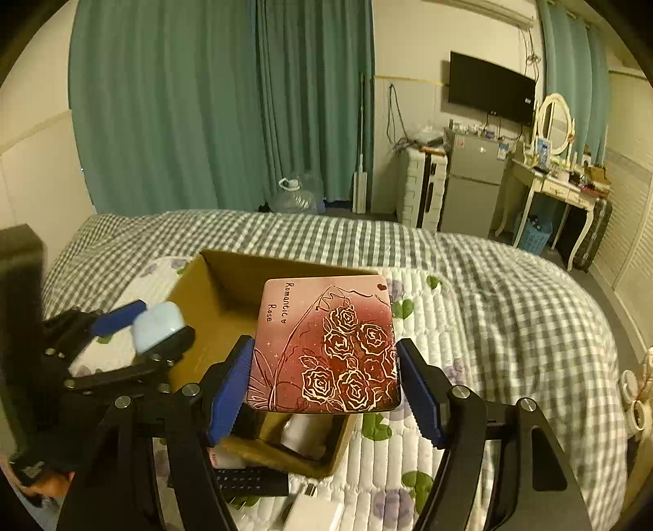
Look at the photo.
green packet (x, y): no green packet visible
the fridge depth: 141.2 centimetres
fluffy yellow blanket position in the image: not in view
spatial distance the square pink-red case located at (327, 347) to the point at (395, 161): 204.2 centimetres
depth to the point at (334, 182): 209.4 centimetres
